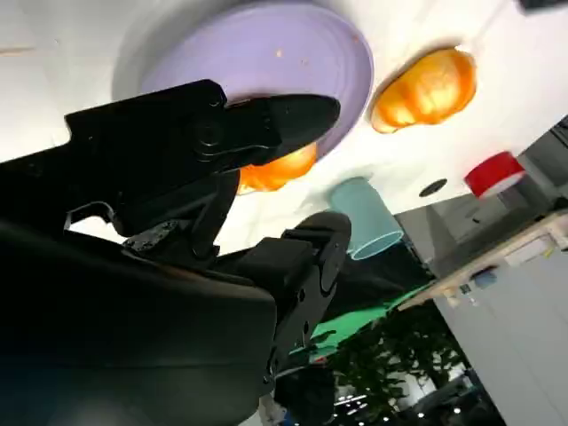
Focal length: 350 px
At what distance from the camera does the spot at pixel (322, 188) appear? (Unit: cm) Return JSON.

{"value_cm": 47.2}

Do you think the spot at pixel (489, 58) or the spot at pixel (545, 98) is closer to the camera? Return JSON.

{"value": "spot at pixel (489, 58)"}

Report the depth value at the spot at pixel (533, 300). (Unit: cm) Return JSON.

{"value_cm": 184.0}

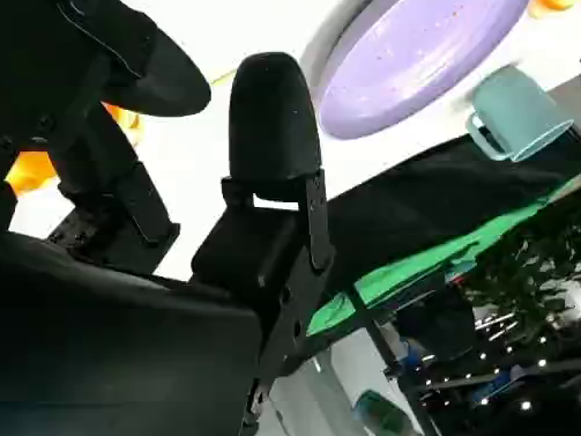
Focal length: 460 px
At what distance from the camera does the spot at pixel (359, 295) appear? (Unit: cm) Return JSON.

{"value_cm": 105.0}

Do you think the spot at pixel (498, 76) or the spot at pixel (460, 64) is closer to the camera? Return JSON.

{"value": "spot at pixel (460, 64)"}

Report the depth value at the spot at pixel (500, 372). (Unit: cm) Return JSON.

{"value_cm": 544.0}

